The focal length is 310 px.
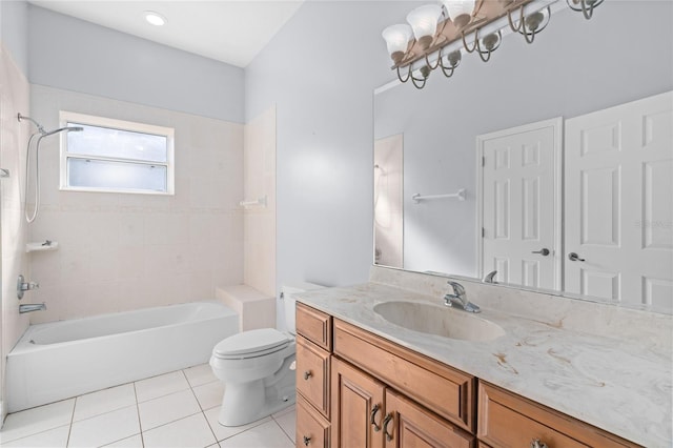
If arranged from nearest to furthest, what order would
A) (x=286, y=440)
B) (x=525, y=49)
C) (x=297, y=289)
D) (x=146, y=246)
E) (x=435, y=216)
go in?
1. (x=525, y=49)
2. (x=435, y=216)
3. (x=286, y=440)
4. (x=297, y=289)
5. (x=146, y=246)

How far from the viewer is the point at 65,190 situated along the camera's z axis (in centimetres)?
261

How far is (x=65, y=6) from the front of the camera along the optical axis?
247 cm

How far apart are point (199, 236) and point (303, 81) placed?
6.20 ft

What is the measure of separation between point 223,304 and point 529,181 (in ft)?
9.51

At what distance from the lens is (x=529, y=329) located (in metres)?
0.97

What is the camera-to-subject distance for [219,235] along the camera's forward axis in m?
3.37

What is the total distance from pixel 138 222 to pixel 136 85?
1.27 metres

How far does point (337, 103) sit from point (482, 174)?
115 cm

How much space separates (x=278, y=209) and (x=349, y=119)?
1.18 meters

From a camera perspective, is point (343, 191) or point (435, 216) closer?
point (435, 216)

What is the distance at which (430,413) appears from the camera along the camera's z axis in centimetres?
83

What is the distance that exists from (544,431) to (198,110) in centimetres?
358

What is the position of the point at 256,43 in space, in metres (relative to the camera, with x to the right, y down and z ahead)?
(-0.77, -1.72, 2.97)

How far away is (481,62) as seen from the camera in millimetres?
1274

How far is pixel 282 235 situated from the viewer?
9.00 ft

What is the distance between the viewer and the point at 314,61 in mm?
2273

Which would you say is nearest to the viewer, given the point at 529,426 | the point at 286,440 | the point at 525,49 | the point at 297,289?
the point at 529,426

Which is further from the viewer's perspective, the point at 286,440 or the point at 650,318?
the point at 286,440

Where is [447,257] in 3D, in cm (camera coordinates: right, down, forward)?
(50, 15, 141)

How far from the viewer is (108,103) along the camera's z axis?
109 inches

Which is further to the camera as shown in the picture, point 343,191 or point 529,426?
point 343,191

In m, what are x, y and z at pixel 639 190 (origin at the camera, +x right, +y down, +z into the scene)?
(0.86, -0.09, 0.88)
